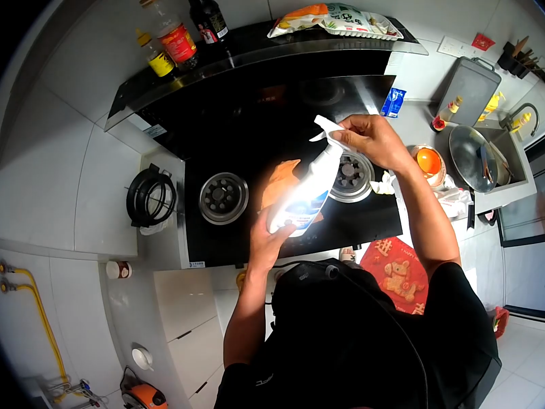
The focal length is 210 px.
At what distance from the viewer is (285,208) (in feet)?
1.335

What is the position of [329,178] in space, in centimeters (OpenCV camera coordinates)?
(11.0, -5.0, 39.2)

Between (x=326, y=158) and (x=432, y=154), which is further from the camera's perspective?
(x=432, y=154)

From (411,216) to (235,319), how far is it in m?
0.424

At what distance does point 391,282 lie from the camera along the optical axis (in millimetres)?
1324

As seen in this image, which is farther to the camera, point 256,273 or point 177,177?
point 177,177

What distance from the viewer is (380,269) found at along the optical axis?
1354 millimetres

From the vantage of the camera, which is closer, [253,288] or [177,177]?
[253,288]

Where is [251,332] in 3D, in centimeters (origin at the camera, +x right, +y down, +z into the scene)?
(-5.1, 27.1, 38.4)

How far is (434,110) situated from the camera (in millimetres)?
755

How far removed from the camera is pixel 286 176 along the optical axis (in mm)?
754

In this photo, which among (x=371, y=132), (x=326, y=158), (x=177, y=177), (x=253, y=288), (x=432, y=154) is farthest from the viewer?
(x=177, y=177)

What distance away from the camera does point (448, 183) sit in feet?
2.172

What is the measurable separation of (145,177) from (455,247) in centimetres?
109.7

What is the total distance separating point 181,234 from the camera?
841 mm

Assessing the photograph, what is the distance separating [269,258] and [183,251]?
1.809 feet

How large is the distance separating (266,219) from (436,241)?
0.357 metres

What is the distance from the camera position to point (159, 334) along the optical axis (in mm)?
847

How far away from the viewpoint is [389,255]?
1363mm

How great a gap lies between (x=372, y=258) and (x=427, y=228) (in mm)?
1239

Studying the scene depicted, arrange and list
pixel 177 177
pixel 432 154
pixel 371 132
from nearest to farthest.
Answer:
pixel 371 132, pixel 432 154, pixel 177 177

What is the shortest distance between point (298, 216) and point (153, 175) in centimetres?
71.3

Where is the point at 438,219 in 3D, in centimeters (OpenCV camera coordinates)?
(30.6, 2.5, 29.7)
